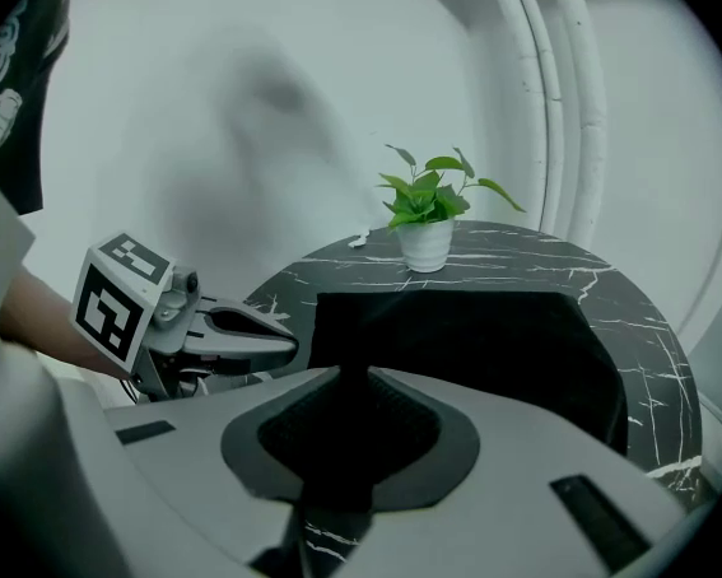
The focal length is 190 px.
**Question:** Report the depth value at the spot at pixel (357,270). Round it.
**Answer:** approximately 40 cm

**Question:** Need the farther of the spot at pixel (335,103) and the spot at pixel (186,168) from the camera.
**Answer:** the spot at pixel (335,103)

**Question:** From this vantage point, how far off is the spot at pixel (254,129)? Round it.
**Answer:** approximately 33 cm

